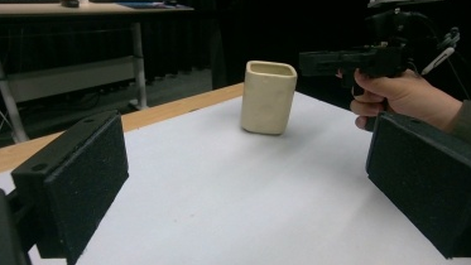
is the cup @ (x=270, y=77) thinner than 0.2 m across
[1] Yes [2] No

1

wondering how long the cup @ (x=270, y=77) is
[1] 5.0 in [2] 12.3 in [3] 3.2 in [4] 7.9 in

1

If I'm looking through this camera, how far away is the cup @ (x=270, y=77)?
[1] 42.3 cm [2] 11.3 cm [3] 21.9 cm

1

